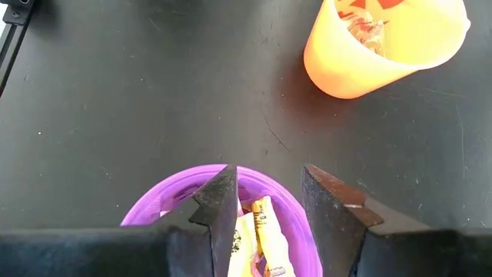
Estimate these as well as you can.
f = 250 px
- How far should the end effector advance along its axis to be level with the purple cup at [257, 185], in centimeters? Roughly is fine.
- roughly 8 cm
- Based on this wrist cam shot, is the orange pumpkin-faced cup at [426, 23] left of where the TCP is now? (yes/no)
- no
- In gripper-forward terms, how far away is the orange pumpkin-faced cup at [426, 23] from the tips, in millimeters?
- roughly 218 mm
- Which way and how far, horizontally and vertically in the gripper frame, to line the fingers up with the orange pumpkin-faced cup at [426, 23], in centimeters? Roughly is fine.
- 20 cm right and 8 cm up
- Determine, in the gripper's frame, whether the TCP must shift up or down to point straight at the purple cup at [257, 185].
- down
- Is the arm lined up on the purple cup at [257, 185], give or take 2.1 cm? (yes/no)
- no
